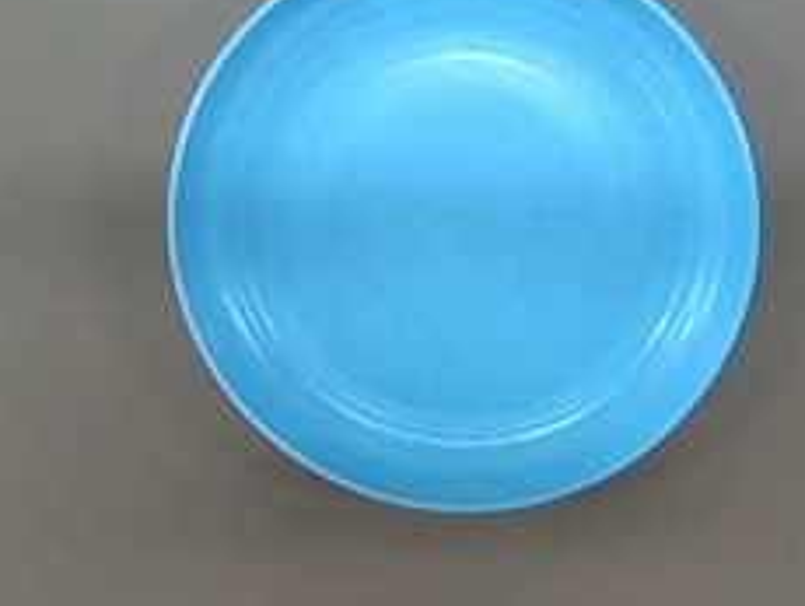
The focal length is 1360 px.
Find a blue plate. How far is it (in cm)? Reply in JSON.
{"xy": [470, 211], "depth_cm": 47.0}
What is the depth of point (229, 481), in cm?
50.7
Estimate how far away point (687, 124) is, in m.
0.453
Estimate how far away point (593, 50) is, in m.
0.449
